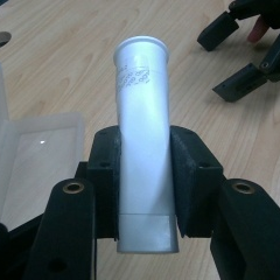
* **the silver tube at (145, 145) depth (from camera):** 10 cm
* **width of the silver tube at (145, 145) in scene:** 2 cm
